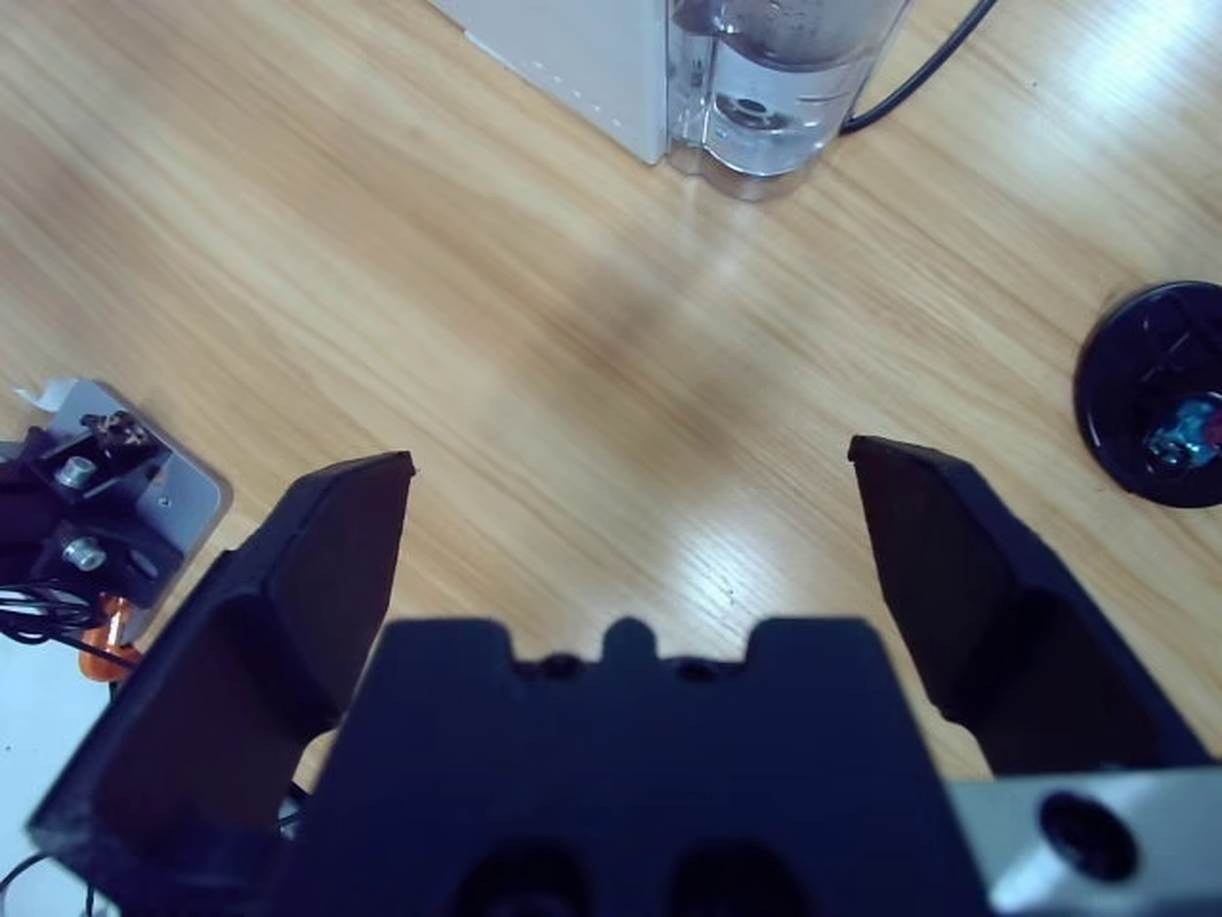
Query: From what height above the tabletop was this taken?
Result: 29.5 cm
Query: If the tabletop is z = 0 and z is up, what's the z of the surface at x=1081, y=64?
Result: 0.0 cm
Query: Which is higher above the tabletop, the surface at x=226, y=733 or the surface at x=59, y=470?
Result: the surface at x=226, y=733
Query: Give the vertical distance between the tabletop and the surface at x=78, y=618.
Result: 3.0 cm
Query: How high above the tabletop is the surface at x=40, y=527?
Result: 5.3 cm
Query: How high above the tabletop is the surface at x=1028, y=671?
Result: 21.5 cm
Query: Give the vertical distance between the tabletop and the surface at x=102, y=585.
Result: 2.8 cm
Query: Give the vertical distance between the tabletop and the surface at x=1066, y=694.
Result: 22.1 cm
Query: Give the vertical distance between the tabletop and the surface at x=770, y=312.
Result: 0.0 cm
